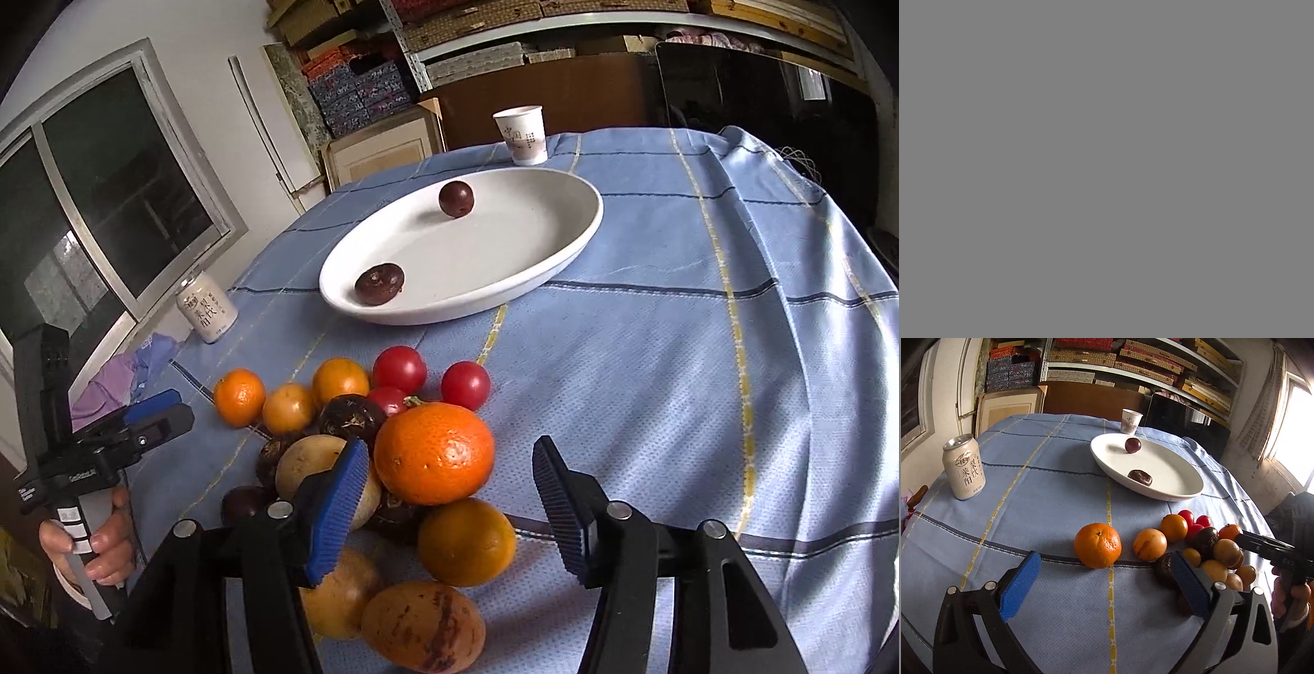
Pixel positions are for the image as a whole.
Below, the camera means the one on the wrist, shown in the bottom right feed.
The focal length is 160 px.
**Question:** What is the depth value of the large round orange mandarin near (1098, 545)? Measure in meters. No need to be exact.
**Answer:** About 0.14 meters from the camera.

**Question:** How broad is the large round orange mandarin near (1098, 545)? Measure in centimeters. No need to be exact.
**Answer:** Close to 5 centimeters.

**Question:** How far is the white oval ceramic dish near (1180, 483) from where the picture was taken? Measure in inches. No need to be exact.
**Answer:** Maybe 13 inches.

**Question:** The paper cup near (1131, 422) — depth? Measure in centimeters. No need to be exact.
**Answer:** The paper cup near (1131, 422) sits about 47 centimeters away.

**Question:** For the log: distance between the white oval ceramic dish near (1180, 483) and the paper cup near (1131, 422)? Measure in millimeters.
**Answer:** Approximately 288 millimeters.

